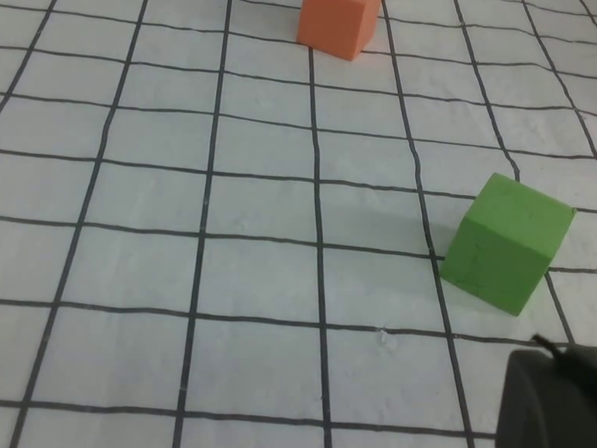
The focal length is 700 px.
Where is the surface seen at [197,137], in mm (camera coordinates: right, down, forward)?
(-48, -41, 327)

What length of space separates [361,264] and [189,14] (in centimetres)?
20.6

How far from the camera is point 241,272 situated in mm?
272

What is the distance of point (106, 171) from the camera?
0.300m

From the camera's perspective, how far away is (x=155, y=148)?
1.037 ft

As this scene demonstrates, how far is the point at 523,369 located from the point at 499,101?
1.003 ft

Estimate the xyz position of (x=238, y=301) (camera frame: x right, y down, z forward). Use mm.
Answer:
(-23, 29, 262)

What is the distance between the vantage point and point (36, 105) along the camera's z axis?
0.326m

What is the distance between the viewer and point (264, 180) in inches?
12.32

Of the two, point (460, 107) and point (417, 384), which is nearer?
point (417, 384)

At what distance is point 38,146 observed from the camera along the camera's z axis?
0.305 m

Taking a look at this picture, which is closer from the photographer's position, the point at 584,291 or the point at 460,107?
the point at 584,291

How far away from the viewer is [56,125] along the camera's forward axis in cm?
31.7

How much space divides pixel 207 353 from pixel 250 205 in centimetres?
7.8

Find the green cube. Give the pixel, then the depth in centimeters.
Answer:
(506, 242), 26.3 centimeters

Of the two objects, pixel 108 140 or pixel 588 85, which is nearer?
pixel 108 140

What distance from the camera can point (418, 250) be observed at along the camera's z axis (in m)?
0.296

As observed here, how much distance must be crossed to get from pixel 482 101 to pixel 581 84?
72 mm
